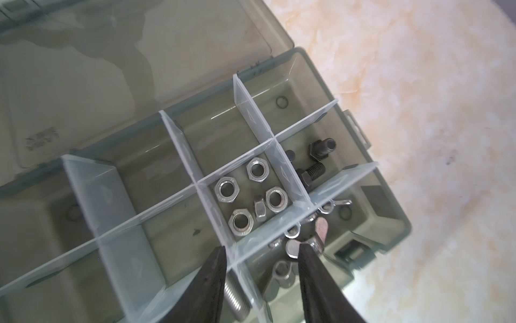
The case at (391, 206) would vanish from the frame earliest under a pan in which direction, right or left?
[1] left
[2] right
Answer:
1
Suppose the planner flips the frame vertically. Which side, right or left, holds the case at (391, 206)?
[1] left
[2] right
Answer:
2
